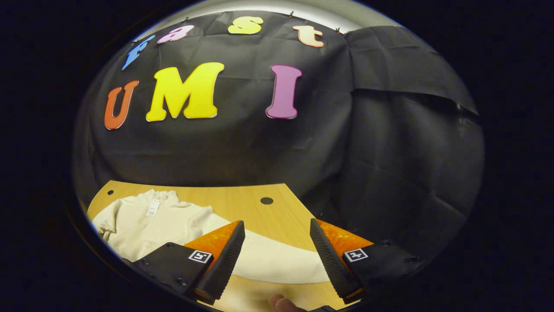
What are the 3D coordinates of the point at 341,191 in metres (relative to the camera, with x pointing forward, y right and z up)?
(0.726, 0.371, -0.209)

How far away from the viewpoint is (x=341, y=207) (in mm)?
703

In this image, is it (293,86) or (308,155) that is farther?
(308,155)

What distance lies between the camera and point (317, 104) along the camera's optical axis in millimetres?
653

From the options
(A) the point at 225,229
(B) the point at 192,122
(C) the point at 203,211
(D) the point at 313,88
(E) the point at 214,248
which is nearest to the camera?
(E) the point at 214,248

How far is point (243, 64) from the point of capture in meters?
0.484

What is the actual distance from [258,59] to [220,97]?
0.947 feet

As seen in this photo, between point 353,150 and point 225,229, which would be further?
point 353,150

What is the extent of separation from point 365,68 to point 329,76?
0.252m

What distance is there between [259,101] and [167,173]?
602 millimetres

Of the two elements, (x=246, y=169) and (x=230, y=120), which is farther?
(x=246, y=169)

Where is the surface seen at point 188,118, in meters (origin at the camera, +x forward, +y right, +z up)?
(0.489, -0.389, 0.203)

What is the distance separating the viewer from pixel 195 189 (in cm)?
56.8

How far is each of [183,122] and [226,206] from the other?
1.449 ft

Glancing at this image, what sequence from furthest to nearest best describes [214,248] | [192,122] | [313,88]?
1. [313,88]
2. [192,122]
3. [214,248]

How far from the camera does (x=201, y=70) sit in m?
0.429

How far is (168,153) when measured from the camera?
1.646 feet

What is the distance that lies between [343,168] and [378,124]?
351 millimetres

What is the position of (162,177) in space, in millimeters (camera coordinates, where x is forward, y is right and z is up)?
(520, -593, -101)

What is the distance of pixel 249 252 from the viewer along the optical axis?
276mm

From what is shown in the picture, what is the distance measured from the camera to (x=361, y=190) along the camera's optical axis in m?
0.609

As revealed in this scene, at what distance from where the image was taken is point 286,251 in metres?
0.288

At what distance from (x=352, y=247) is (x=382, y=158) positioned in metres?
0.648
